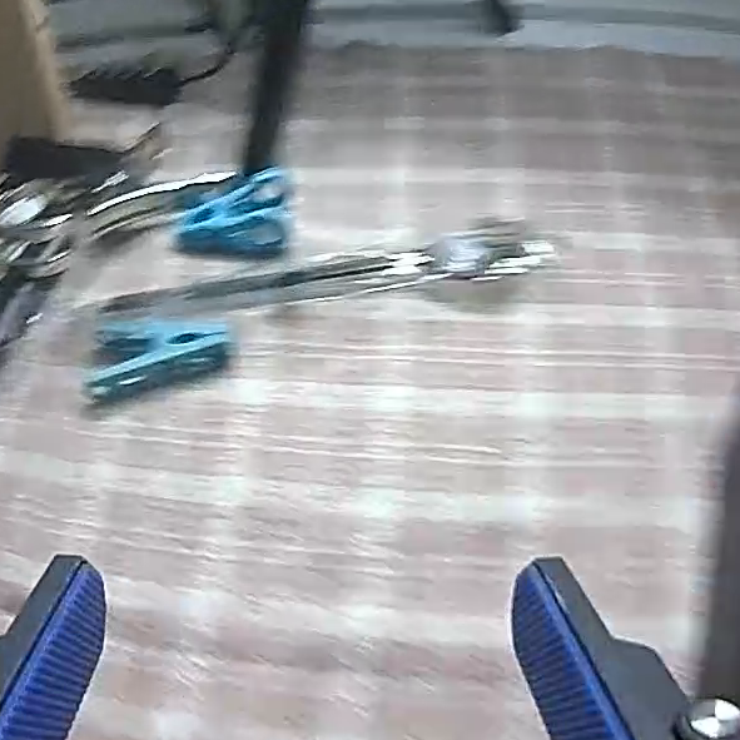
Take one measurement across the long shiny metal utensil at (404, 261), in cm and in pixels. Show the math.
Real span ≈ 15.9 cm
Edge pixels: (157, 289), (555, 245)
Apparent span = √((555 - 157)² + (289 - 245)²) = 400 px
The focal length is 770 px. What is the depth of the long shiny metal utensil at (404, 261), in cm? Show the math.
Depth = focal length × real span / apparent span = 770 × 15.9 / 400 = 30.6 cm
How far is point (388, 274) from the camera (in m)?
0.29
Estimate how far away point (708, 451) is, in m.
0.23
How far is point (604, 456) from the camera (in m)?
0.23
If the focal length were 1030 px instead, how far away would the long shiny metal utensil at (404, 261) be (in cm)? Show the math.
Depth = focal length × real span / apparent span = 1030 × 15.9 / 400 = 40.9 cm
